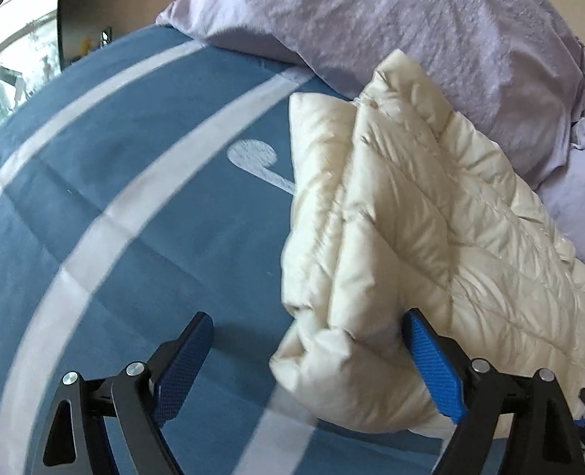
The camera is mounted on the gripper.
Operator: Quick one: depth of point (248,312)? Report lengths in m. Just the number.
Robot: 0.126
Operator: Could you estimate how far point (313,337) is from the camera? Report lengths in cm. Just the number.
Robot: 9.5
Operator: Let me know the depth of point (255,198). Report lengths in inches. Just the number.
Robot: 6.3
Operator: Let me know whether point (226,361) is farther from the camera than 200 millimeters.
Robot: No
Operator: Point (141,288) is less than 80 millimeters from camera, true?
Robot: No
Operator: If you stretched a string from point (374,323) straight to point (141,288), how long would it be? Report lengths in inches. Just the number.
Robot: 4.3
